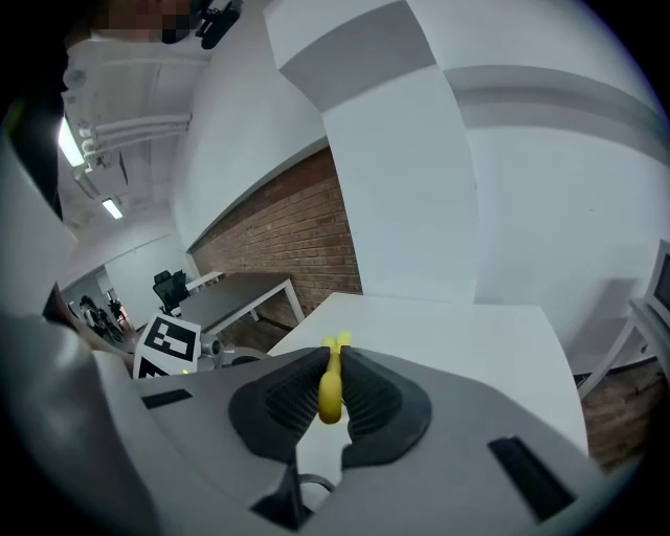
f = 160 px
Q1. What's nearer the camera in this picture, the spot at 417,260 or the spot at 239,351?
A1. spot at 239,351

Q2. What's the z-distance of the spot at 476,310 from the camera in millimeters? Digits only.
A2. 384

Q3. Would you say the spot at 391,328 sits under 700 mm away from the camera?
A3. yep

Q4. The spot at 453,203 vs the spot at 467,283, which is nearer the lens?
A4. spot at 453,203

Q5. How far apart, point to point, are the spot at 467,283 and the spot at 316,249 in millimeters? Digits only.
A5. 783

